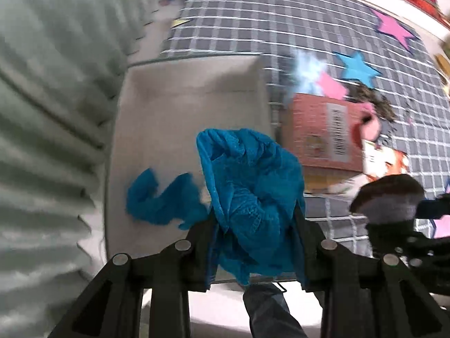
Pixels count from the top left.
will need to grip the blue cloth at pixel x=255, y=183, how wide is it roughly 45 mm
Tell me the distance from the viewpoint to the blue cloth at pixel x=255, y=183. roughly 104 mm
